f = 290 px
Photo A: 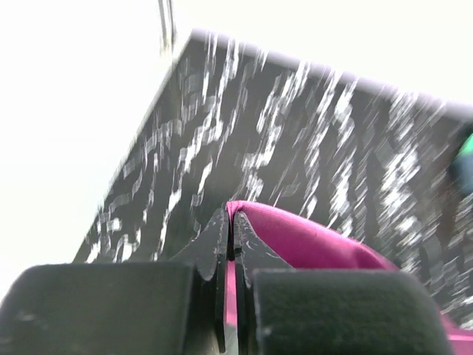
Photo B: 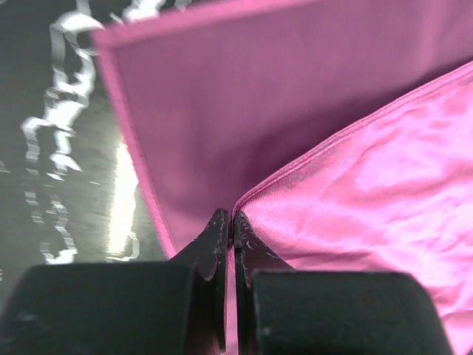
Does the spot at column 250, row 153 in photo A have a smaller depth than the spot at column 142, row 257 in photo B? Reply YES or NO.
NO
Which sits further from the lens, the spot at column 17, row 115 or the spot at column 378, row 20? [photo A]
the spot at column 378, row 20
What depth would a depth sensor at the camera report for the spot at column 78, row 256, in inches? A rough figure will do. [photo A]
17 inches
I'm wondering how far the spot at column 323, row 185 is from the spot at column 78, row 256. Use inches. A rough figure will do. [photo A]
17 inches
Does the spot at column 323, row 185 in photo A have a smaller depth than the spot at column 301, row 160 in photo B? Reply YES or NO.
NO
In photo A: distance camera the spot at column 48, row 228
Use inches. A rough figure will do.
18 inches
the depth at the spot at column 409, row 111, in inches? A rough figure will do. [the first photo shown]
24 inches
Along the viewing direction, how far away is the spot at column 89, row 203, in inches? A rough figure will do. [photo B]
7 inches
